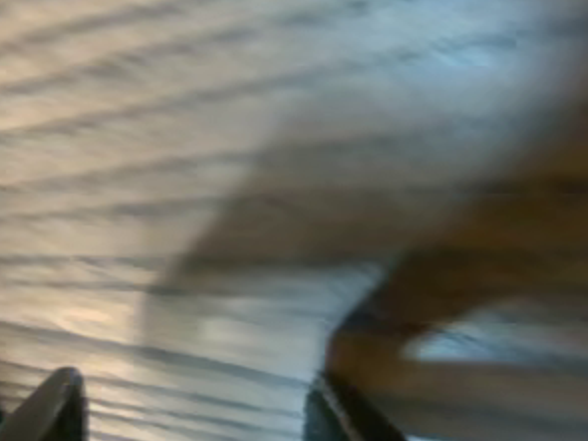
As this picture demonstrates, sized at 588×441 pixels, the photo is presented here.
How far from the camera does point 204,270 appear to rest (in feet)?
0.334

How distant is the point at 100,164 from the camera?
101 millimetres

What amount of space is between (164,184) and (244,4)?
3.0cm

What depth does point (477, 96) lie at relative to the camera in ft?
0.257

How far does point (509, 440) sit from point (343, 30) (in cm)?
5.9

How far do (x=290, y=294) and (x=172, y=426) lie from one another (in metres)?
0.039

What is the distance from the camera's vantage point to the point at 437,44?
3.05 inches

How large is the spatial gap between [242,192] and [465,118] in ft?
0.106

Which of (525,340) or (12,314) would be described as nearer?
(525,340)

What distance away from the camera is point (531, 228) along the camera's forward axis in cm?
8.2

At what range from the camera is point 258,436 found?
111 millimetres

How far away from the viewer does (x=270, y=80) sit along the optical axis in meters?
0.086

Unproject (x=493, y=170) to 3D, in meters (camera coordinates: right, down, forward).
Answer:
(0.023, -0.006, 0.081)

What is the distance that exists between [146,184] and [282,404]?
0.135 ft

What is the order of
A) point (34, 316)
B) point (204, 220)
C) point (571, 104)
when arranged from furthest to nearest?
point (34, 316) → point (204, 220) → point (571, 104)

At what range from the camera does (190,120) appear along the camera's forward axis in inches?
3.63

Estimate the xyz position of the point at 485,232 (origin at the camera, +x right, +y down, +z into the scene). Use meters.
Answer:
(0.023, 0.001, 0.085)

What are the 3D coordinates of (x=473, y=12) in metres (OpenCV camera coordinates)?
(0.020, -0.023, 0.075)

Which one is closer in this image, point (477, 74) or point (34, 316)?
point (477, 74)

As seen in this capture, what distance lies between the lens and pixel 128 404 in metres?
0.120

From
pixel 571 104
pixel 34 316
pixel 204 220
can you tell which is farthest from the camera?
pixel 34 316

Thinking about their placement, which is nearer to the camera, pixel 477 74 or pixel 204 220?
pixel 477 74
